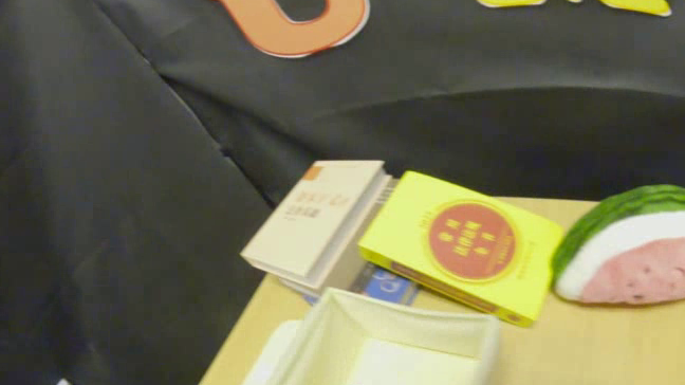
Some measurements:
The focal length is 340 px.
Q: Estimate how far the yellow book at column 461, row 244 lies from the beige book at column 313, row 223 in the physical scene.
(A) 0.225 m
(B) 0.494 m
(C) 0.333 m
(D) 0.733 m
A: (A)
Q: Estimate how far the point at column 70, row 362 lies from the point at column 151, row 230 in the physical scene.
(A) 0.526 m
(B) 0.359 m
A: (A)
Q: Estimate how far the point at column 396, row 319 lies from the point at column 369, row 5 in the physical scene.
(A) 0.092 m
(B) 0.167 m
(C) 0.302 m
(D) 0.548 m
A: (D)
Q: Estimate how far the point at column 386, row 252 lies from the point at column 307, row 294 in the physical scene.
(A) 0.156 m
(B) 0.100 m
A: (A)
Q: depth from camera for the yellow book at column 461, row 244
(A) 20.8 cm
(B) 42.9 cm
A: (B)
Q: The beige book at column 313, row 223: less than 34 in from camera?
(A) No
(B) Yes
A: (B)
